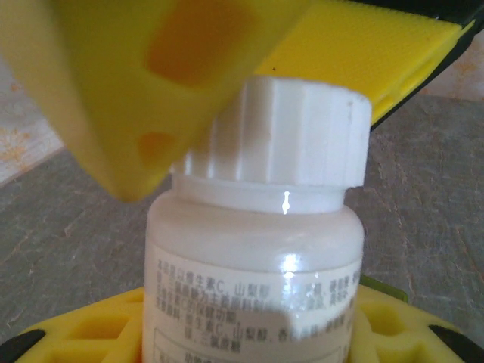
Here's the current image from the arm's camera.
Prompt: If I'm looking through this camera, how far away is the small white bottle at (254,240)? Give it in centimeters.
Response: 5.0cm

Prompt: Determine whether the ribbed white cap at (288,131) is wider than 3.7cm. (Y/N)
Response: N

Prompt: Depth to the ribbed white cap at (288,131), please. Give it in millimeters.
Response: 49mm

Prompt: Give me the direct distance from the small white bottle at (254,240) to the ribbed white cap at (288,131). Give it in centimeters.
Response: 1.9cm

